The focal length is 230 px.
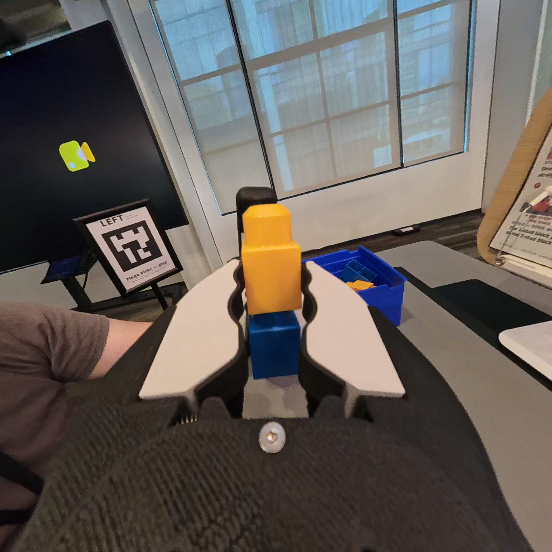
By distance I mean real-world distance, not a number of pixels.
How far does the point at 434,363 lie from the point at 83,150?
1797 millimetres

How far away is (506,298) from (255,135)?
9.227 feet

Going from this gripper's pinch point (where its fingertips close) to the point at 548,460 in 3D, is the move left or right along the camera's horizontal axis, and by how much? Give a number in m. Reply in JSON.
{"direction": "right", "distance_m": 0.267}

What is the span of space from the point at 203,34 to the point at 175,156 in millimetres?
1188

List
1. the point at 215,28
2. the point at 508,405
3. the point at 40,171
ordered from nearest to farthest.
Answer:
1. the point at 508,405
2. the point at 40,171
3. the point at 215,28

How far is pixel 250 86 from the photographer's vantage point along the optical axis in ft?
8.055

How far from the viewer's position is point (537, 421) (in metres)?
0.255

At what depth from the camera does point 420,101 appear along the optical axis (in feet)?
8.278

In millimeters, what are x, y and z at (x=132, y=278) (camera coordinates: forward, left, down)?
(892, 553, 8)

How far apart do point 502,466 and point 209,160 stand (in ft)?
10.123

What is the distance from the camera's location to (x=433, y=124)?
2.602 meters

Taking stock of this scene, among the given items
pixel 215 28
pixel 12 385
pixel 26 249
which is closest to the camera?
pixel 12 385

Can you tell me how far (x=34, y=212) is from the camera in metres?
1.395

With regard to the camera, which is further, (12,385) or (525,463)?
(12,385)

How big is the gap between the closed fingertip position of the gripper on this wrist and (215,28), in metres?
3.276

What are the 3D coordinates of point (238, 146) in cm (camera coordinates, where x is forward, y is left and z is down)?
(266.4, 42.8, -149.3)

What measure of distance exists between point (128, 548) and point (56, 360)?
0.449 meters

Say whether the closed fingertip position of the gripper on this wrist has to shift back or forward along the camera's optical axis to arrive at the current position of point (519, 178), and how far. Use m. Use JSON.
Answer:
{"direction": "forward", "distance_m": 0.159}

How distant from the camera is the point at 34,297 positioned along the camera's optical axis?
2.665m

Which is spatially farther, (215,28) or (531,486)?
(215,28)

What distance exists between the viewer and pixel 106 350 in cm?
39.7

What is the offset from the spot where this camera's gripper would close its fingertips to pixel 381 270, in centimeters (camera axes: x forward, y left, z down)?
(33.6, -22.1, -0.4)

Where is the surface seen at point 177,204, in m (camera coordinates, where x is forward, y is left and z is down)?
(1.390, 0.593, -0.431)

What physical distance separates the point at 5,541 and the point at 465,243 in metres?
3.009

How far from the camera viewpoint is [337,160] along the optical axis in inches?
107.89

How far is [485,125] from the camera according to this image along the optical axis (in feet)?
8.383

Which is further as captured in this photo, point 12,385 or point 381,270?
point 381,270
